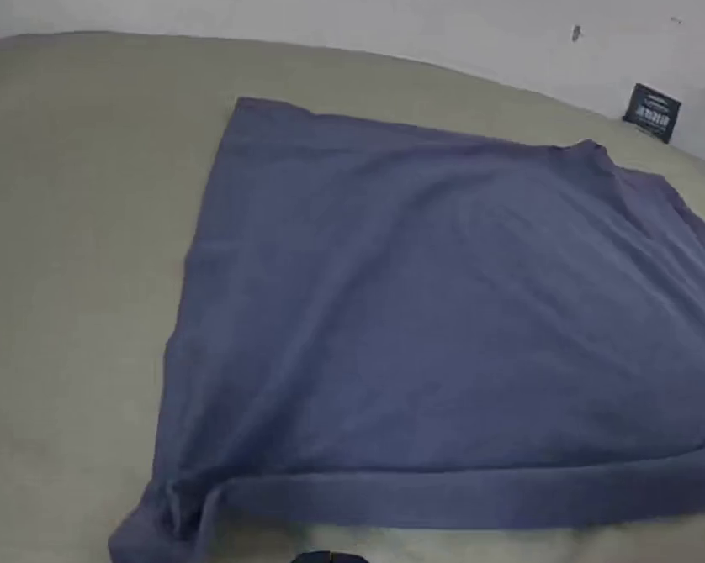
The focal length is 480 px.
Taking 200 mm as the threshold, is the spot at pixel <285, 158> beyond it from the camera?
yes
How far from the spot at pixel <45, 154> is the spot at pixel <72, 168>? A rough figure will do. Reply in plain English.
I'd say 53 mm.
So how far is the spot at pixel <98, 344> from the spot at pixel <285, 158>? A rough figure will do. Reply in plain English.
roughly 262 mm
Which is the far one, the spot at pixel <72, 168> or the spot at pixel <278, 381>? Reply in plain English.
The spot at pixel <72, 168> is the more distant one.
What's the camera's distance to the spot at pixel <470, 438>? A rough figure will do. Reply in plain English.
Roughly 243 mm.
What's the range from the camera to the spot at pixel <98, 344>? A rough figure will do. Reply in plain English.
Looks like 240 mm.
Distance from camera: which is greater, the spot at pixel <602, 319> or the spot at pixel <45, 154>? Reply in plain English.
It would be the spot at pixel <45, 154>.
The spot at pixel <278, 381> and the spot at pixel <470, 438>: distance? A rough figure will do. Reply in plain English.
Approximately 108 mm.
